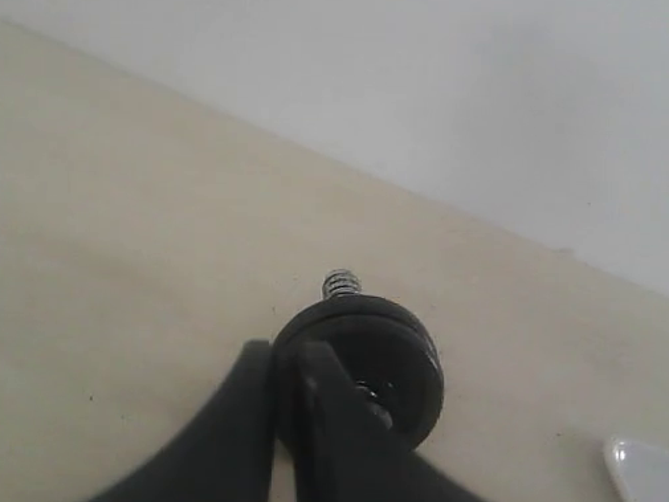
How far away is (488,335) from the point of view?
488mm

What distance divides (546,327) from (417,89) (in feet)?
0.797

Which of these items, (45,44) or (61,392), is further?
(45,44)

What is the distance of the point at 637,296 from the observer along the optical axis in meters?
0.660

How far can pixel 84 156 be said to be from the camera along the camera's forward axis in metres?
0.472

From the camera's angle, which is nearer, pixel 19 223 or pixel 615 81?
pixel 19 223

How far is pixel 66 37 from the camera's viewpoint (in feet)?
2.002

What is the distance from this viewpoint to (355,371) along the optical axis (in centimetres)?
28.6

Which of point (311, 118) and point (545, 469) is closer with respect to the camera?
point (545, 469)

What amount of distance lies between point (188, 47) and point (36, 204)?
26.2 centimetres

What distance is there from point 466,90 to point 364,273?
8.85 inches

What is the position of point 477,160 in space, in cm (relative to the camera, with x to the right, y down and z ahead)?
(13.9, -8.8, 64.6)

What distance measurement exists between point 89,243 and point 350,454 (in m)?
0.348

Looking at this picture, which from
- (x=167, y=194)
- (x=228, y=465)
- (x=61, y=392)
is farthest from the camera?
(x=167, y=194)

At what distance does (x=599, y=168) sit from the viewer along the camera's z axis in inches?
25.26

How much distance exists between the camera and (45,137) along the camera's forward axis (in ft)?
1.554

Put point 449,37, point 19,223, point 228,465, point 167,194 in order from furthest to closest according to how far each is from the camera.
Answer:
point 449,37, point 167,194, point 19,223, point 228,465

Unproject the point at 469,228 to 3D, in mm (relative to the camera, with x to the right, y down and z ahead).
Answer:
(130, -22, 638)

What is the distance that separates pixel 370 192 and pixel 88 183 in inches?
10.54

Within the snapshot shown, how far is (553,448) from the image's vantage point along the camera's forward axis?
410mm

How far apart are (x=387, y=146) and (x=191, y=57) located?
0.207m

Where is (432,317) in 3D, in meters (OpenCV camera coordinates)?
(0.071, 0.048, 0.479)

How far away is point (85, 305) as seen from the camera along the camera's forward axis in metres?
0.350
